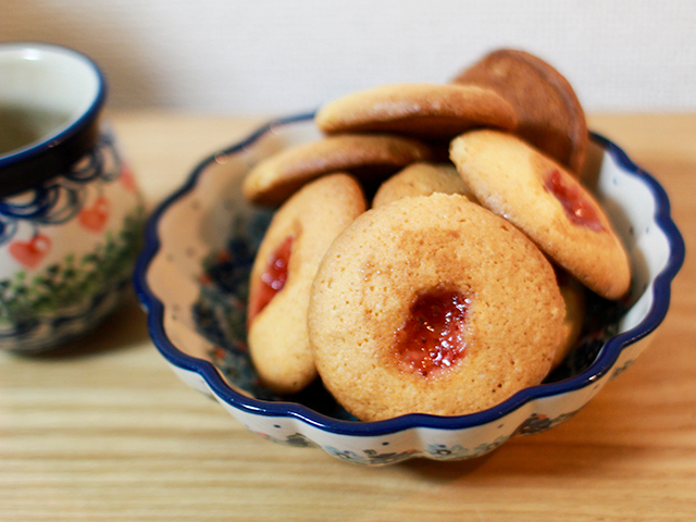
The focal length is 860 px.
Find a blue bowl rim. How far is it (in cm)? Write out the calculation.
Position in the image: (404, 420)
Endpoints: (151, 324), (665, 311)
Span in the image = sqrt((665 - 151)^2 + (324 - 311)^2) = 514 px
Physical span ≈ 12.4 cm
Distance from the camera = focal length * physical span / span in the image = 860 * 12.4 / 514 = 20.7 cm
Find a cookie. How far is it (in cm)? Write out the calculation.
Position in the image: (432, 311)
Endpoints: (310, 326), (558, 294)
Span in the image = sqrt((558 - 310)^2 + (326 - 294)^2) = 250 px
Physical span ≈ 6.1 cm
Distance from the camera = focal length * physical span / span in the image = 860 * 6.1 / 250 = 21.0 cm
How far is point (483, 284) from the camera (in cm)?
21.1
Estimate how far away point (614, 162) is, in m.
0.263
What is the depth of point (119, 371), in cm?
27.2
